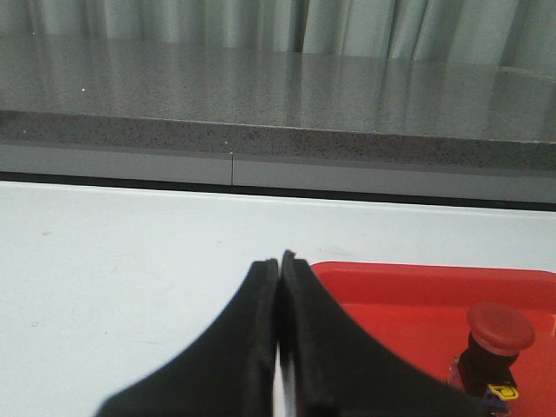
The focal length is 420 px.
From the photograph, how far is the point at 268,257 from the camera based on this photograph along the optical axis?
0.443 meters

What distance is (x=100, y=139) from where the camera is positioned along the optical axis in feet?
1.749

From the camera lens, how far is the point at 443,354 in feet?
1.116

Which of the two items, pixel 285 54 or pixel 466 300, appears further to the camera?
pixel 285 54

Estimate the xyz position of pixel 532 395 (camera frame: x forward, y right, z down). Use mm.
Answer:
(307, 182, 148)

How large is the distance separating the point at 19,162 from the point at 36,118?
77 millimetres

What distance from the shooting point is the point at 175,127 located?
1.721 feet

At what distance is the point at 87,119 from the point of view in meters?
0.521

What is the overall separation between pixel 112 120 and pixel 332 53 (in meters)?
0.714

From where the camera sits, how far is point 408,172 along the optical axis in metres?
0.555

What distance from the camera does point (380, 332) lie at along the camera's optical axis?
35.6 cm

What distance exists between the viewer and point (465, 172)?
1.807ft

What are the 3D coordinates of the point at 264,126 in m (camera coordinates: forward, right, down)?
(0.523, -0.017, -0.077)

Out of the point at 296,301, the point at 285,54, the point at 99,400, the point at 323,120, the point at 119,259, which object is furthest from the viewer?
the point at 285,54

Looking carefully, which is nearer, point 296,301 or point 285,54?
point 296,301

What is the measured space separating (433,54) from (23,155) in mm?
949

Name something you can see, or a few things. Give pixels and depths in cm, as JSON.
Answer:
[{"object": "red button", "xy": [497, 347], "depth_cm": 25.4}]

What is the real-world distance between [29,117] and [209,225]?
0.259 m
